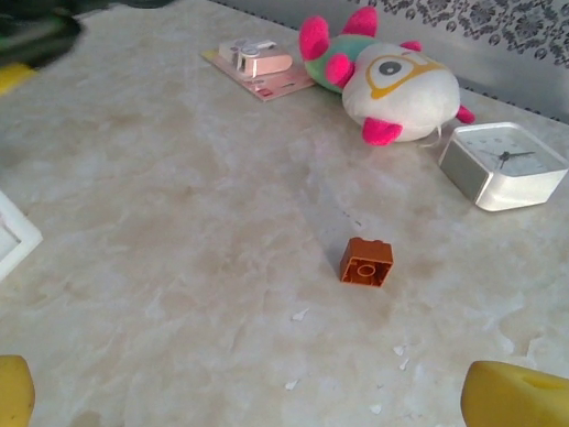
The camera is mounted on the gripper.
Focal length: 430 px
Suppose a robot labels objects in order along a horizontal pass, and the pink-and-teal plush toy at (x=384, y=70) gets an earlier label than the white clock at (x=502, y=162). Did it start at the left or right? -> left
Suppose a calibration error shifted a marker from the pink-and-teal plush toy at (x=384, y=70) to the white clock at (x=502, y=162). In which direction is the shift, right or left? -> right
